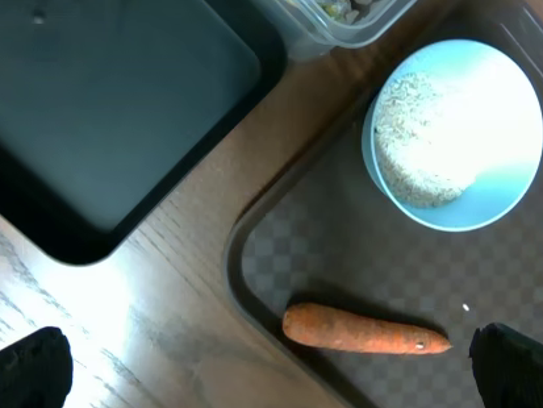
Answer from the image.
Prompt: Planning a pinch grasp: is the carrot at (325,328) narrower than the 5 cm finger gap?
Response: Yes

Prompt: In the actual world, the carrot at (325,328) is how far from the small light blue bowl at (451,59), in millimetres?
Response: 196 mm

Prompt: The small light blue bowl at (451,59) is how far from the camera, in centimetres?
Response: 28.1 cm

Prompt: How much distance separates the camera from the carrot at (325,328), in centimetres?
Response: 28.1 cm

